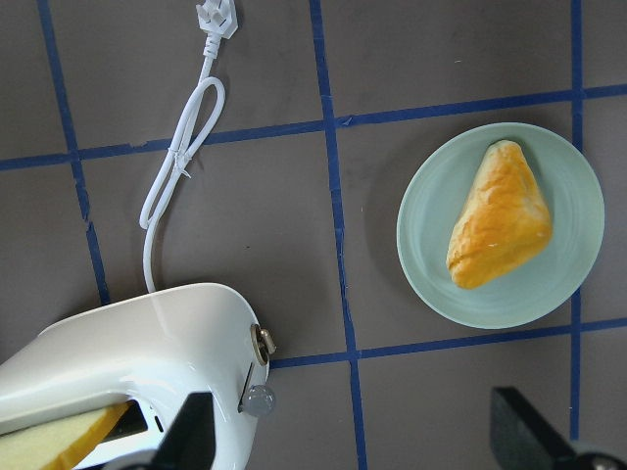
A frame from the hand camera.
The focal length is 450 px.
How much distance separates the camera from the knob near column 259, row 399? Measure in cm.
32.8 cm
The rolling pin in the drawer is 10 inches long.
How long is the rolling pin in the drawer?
10 inches
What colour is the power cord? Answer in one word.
White
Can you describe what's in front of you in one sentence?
A white toaster with a slice of bread in it and a bundled cord sits on a tiled surface, near a pale green plate holding a golden-brown pastry, with dark gripper fingers at the bottom edge.
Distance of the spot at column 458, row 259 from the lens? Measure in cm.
42.7 cm
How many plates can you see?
There is one plate.
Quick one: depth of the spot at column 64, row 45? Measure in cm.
41.1 cm
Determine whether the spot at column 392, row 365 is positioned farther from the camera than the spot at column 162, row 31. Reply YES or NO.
YES
